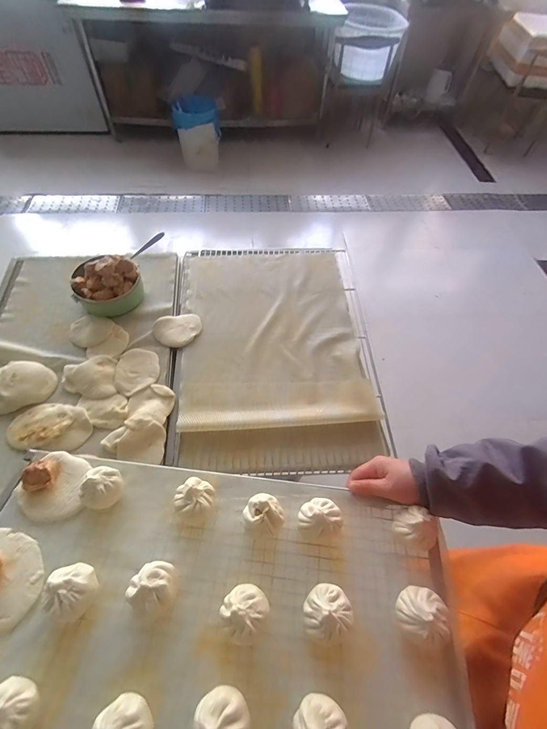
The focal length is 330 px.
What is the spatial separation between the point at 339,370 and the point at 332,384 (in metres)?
0.04

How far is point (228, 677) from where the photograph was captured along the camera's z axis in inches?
13.81

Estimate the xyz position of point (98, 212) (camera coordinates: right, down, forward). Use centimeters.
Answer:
(-121.8, -106.0, 231.2)

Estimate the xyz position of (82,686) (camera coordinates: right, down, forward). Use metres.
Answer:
(-0.198, 0.334, 0.344)

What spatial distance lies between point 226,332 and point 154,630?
52.2cm

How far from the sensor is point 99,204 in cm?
227.9

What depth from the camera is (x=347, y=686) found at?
34.7cm

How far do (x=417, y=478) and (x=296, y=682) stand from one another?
0.26m

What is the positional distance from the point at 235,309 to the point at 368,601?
0.60 meters

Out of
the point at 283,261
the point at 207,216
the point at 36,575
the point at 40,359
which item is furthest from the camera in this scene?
the point at 207,216

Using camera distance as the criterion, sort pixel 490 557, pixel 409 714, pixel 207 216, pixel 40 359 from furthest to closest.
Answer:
pixel 207 216, pixel 40 359, pixel 490 557, pixel 409 714

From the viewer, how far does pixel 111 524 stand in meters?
0.44

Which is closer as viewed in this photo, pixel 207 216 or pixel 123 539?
pixel 123 539

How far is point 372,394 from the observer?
2.173ft

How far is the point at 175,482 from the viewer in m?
0.48

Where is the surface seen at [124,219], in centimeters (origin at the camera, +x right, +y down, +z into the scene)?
(-105.8, -102.8, 234.8)

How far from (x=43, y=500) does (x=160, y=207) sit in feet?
7.52

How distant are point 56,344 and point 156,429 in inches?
12.30

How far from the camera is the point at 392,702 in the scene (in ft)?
1.11

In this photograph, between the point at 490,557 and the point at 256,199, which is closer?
the point at 490,557

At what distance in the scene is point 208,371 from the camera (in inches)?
26.56

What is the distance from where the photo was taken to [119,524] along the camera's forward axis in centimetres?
44.2
